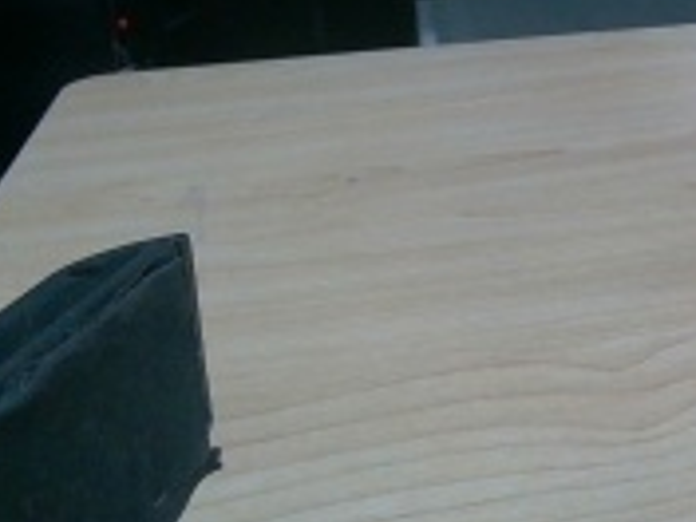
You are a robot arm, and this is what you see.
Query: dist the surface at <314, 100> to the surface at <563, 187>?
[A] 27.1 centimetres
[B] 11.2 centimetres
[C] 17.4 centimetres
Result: C
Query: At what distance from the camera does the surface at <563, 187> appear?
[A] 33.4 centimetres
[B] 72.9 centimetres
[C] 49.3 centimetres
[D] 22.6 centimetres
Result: A
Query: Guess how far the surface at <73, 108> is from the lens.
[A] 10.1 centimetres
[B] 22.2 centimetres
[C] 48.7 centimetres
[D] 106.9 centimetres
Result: C
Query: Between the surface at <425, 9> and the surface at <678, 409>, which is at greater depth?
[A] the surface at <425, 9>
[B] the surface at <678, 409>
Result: A
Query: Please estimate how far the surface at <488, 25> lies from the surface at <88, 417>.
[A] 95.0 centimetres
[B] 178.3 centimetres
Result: B
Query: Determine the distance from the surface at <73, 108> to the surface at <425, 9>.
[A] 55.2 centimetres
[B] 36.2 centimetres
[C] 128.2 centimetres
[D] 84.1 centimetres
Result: C
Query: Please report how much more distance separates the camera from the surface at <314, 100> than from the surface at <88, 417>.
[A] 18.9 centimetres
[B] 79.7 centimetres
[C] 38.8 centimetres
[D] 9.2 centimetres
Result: C
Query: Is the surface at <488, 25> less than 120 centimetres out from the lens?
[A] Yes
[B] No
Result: B
